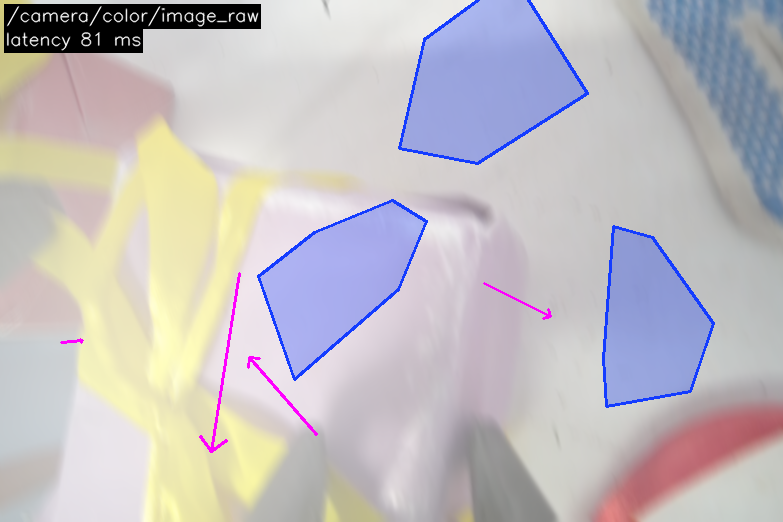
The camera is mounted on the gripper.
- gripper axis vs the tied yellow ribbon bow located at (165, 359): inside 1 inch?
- No.
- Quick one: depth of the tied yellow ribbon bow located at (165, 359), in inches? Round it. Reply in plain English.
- Roughly 4 inches.
